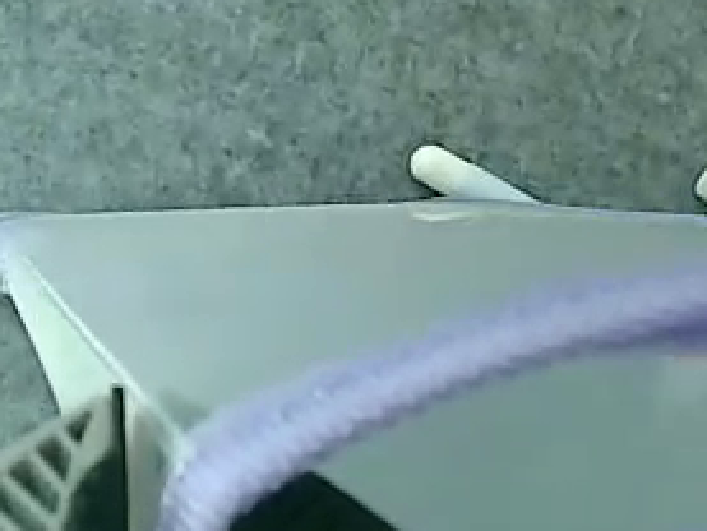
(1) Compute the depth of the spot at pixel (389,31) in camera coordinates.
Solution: 13.4 inches
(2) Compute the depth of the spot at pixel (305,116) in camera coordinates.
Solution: 12.8 inches
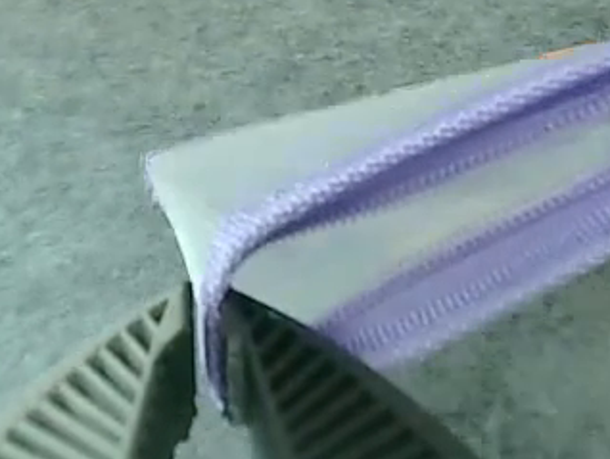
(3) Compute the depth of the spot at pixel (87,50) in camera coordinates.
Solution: 15.4 inches
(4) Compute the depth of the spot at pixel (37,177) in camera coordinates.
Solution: 13.6 inches
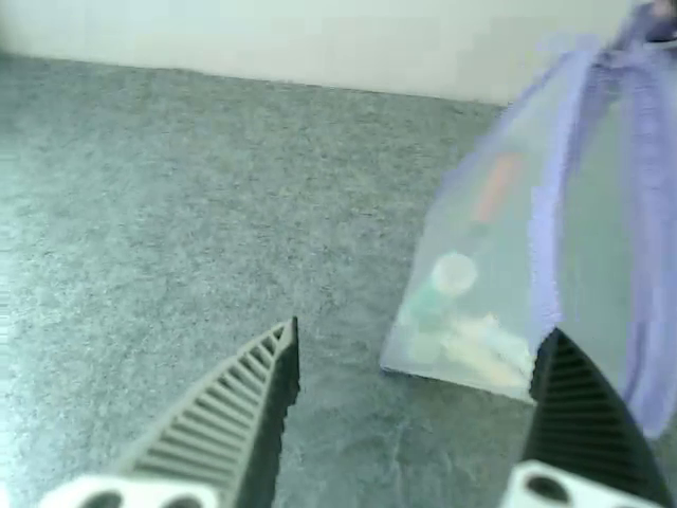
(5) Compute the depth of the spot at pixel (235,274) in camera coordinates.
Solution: 14.0 inches
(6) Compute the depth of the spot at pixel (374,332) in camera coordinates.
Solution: 13.5 inches
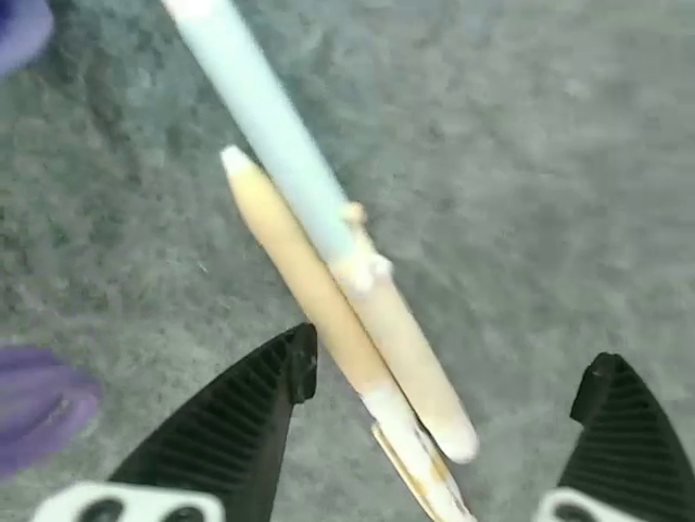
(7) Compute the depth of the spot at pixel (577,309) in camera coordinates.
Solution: 5.2 inches
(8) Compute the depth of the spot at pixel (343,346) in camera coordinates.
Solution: 4.9 inches
